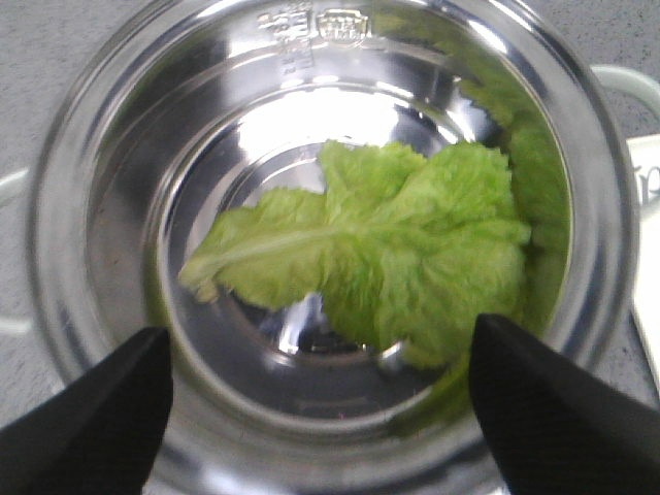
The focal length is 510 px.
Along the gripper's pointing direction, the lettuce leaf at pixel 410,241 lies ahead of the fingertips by 0.124 metres.
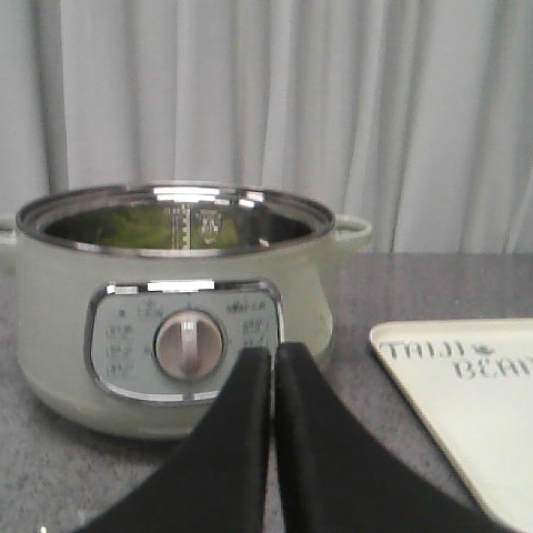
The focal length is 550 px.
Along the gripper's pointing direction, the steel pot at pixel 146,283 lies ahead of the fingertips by 0.187 metres.
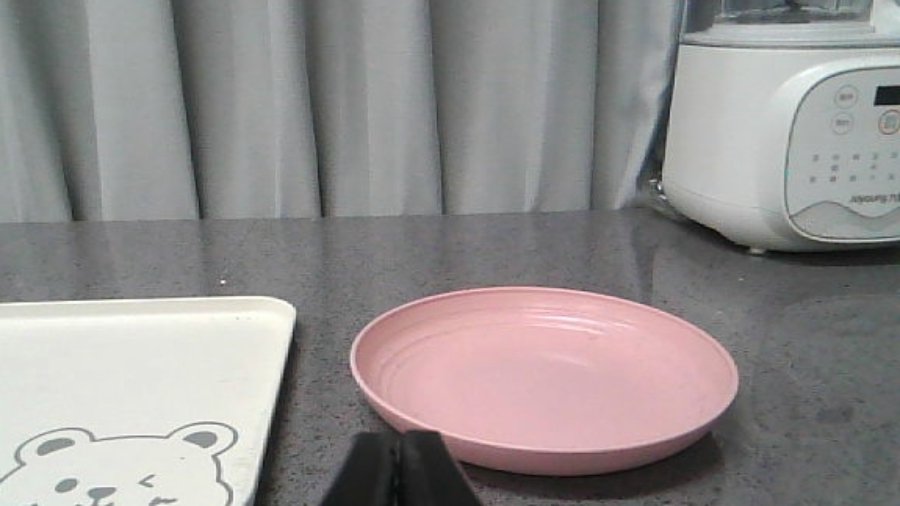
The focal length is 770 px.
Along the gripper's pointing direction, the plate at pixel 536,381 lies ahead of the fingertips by 0.280 metres.
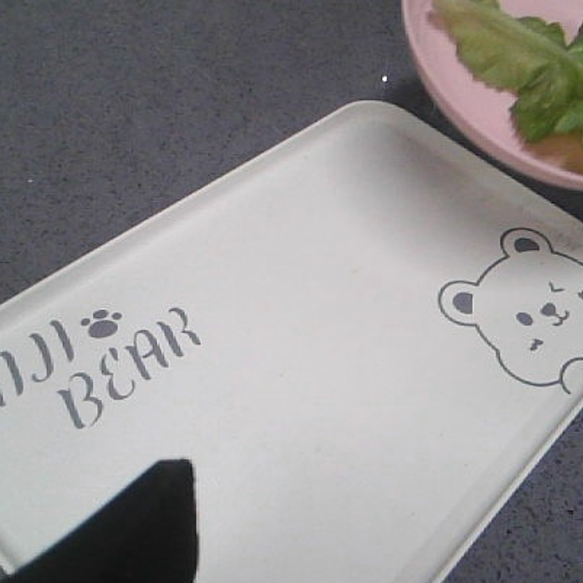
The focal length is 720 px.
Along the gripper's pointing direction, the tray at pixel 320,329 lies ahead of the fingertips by 0.284 metres.
